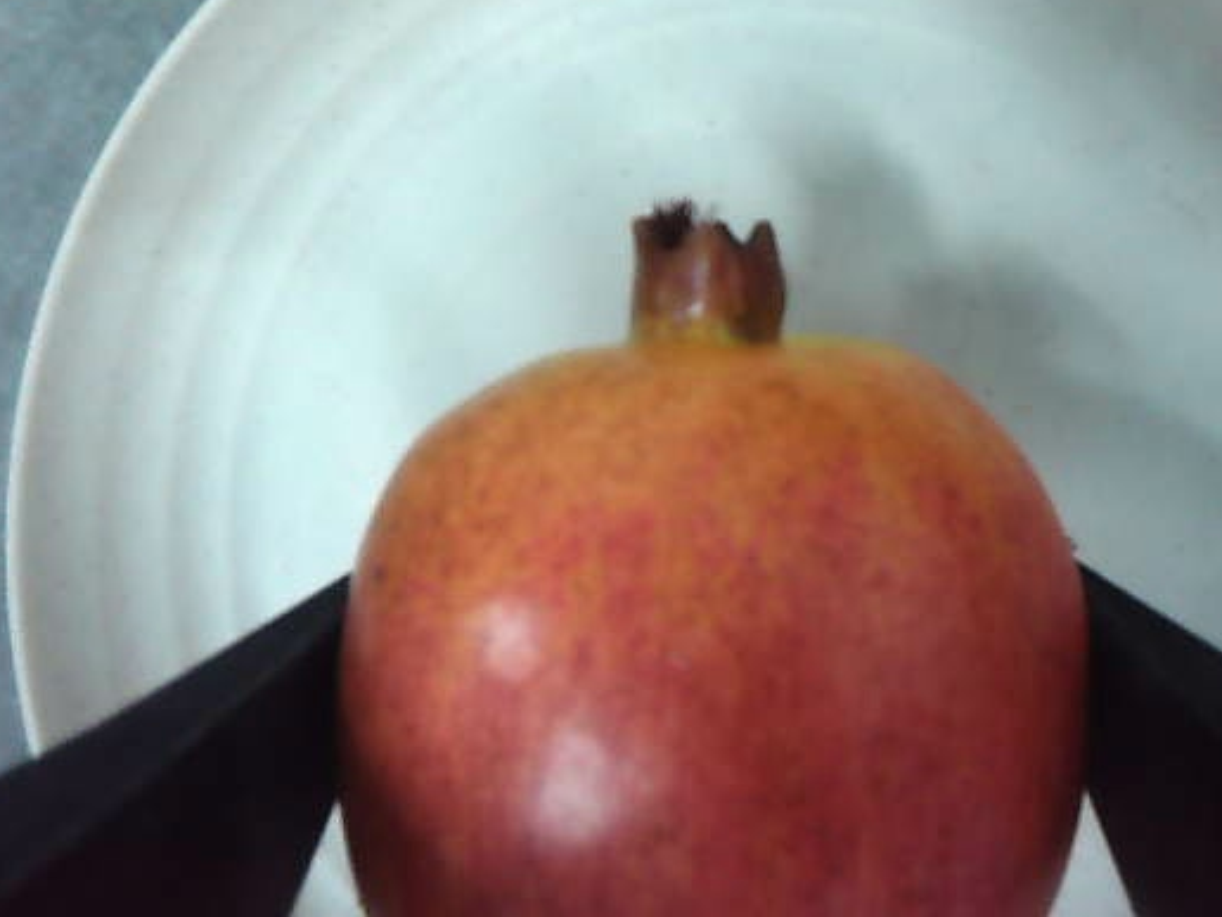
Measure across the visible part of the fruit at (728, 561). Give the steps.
Real size ≈ 6.6 cm
Edge pixels: (358, 561), (1071, 561)
Size in the image = 1071 − 358 = 713 px
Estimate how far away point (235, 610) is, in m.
0.167
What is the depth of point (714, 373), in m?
0.096
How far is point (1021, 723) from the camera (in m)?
0.088
